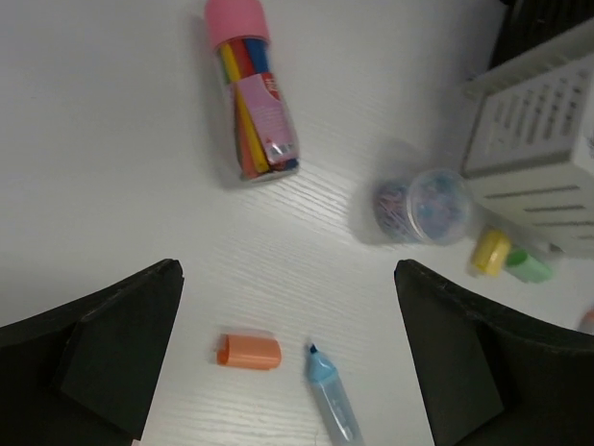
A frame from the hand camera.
(1) I want to know how far the spot at [122, 195] is from the camera. Roughly is fine.
Solution: 10 inches.
(2) I'm trying to tell which is farther from the camera, the spot at [123, 263] or the spot at [495, 260].
Solution: The spot at [495, 260].
(3) Estimate the camera's range to the spot at [385, 58]. Roughly is fine.
Solution: 13 inches.
(4) Straight-line distance, the spot at [123, 263] to the spot at [385, 58]? Roughly is fine.
Solution: 11 inches.
(5) How far into the scene is the spot at [86, 188], counting from the camera? Roughly is fine.
Solution: 10 inches.
